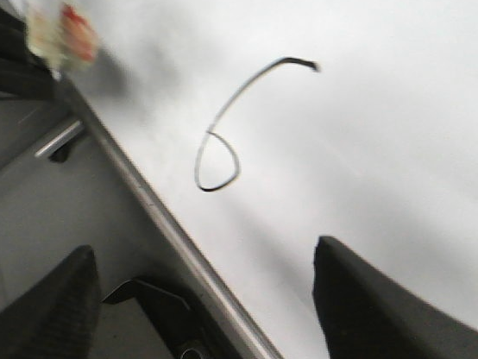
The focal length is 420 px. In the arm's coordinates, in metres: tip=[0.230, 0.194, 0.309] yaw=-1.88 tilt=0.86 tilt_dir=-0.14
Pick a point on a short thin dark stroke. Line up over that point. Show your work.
Short thin dark stroke: at (210, 132)
Going straight down, the gripper lands at: (262, 333)
Error right in the picture ≈ -0.018 m
Error up in the picture ≈ 0.114 m
Picture right, in the arm's axes = (cos(yaw), sin(yaw)) = (cos(-1.88), sin(-1.88)) = (-0.304, -0.953)
Picture up, in the arm's axes = (-sin(yaw), cos(yaw)) = (0.953, -0.304)
Move = error right · picture right + error up · picture up = -0.018 · (-0.304, -0.953) + 0.114 · (0.953, -0.304) = (0.114, -0.018) m
Goal = tip + move = (0.230, 0.194) + (0.114, -0.018) = (0.344, 0.176) m
Distance to move = √(0.114² + (-0.018)²) = 0.115 m
Lined up already (within 0.02 m)? 0.115 ≥ 0.02, so no
